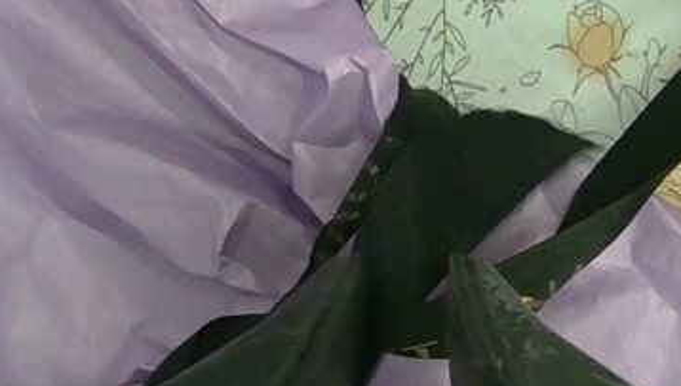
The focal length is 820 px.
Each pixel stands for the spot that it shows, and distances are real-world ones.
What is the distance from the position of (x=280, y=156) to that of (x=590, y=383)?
0.11 m

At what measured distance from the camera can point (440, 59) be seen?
0.758ft

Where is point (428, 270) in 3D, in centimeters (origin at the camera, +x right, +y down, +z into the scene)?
(1.9, 1.6, 16.8)

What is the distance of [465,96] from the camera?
0.23m

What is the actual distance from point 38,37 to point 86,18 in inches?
0.50

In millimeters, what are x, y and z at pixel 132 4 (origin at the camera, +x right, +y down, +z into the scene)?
(-46, -42, 187)

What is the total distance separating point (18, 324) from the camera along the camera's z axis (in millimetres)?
208

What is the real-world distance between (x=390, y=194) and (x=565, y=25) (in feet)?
0.30

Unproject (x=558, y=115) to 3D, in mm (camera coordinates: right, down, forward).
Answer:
(61, -22, 225)

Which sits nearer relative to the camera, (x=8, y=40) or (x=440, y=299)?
(x=440, y=299)

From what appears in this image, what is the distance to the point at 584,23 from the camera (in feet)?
0.74

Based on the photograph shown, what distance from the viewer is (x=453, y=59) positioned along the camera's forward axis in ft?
0.76

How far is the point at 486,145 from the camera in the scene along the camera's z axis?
0.18m

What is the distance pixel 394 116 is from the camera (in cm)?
17.5

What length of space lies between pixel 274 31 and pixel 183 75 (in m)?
0.02

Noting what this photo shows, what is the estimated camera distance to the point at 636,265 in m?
0.19

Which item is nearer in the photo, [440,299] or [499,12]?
[440,299]

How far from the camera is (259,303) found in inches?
7.21

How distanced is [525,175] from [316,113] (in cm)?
4.8

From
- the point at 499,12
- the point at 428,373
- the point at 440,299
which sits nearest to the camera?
the point at 440,299

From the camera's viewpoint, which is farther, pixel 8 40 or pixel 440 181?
pixel 8 40

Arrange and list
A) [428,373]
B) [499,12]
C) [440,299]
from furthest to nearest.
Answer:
[499,12] > [428,373] > [440,299]
